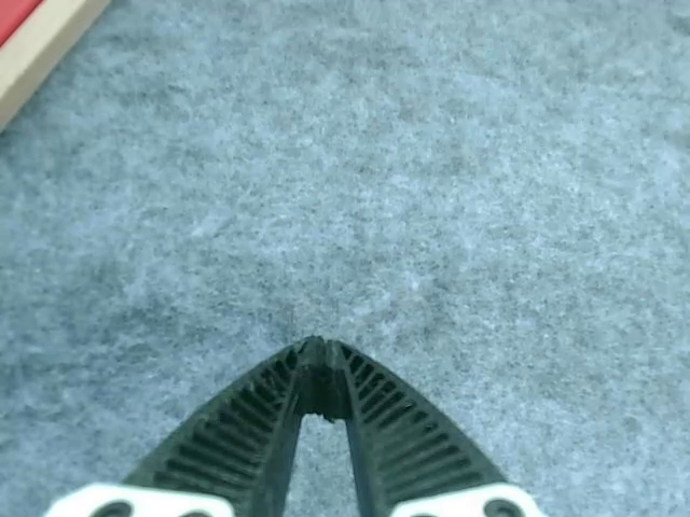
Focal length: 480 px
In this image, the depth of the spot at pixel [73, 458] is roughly 0.125 m.
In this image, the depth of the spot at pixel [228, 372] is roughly 0.137 m.
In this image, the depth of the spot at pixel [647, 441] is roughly 0.158 m.
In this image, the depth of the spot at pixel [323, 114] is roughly 0.161 m.
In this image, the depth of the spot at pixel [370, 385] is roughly 0.107 m.
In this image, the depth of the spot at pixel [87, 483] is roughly 0.124 m.
